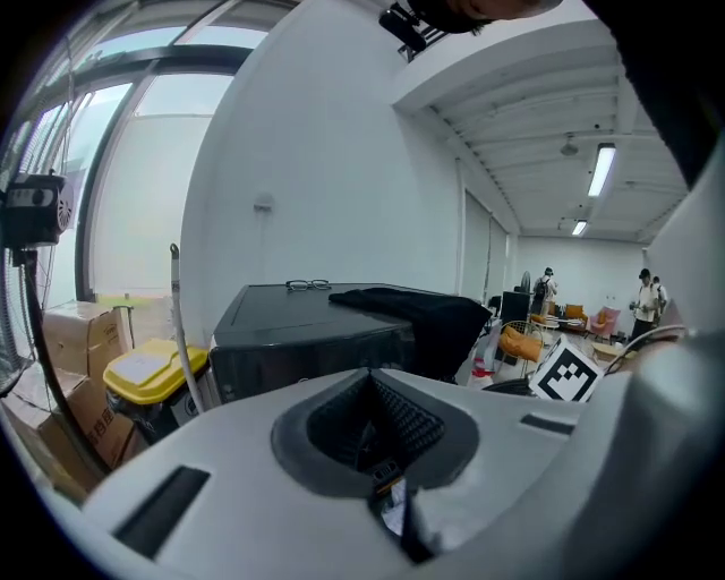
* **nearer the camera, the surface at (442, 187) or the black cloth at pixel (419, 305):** The black cloth at pixel (419, 305)
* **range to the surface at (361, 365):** 19.3 cm
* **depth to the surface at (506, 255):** 385.9 cm
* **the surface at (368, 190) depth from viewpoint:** 103.0 cm
